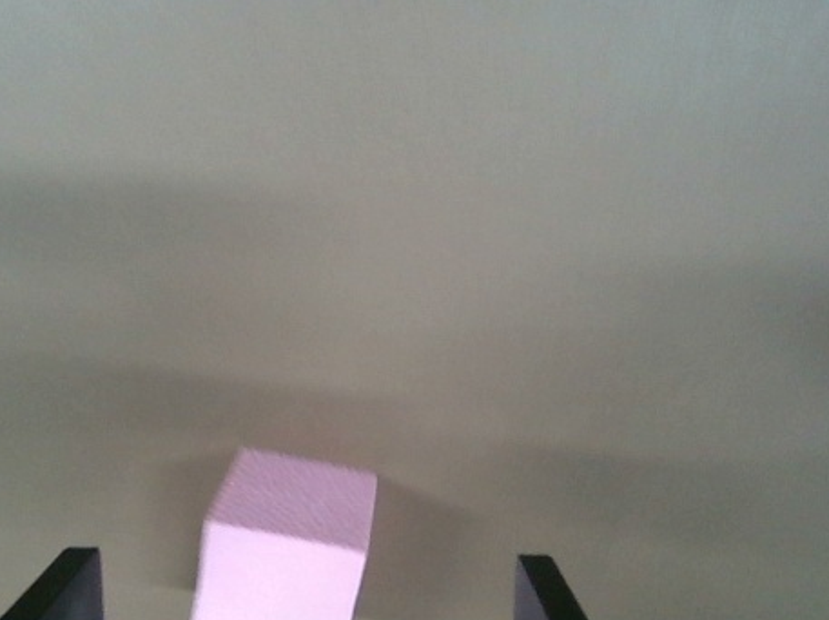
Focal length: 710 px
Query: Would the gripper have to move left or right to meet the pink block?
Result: Left.
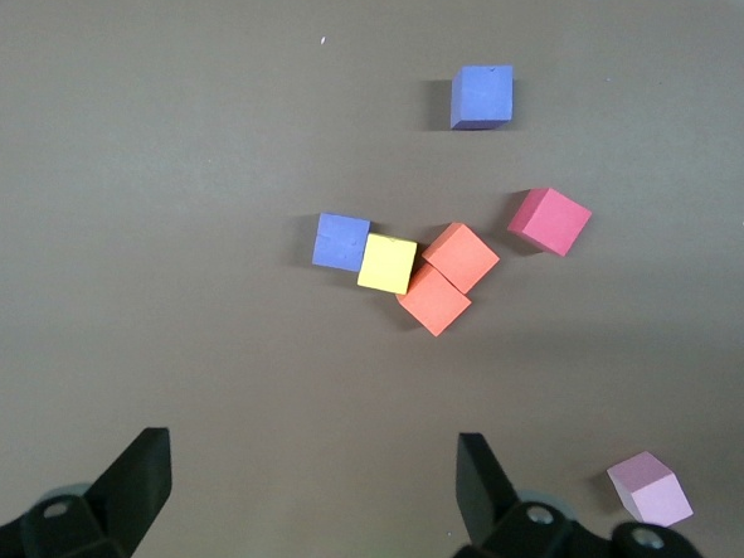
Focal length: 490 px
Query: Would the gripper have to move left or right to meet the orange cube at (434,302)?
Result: Right.
